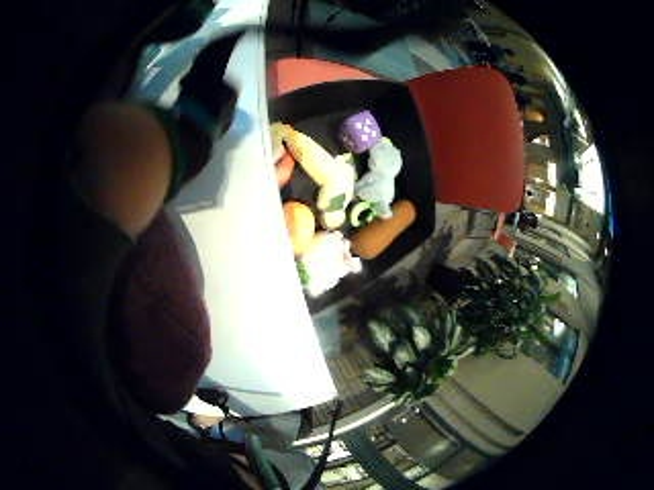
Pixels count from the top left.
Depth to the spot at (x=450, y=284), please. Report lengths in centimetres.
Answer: around 140.4 centimetres
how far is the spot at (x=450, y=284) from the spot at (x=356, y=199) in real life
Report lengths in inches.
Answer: around 69.0 inches
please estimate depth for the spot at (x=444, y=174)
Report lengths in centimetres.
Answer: around 33.3 centimetres
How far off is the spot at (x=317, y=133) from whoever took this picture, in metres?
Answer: around 0.304 metres
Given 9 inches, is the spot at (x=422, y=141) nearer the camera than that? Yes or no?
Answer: no
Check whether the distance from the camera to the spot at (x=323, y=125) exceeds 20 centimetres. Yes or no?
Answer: yes
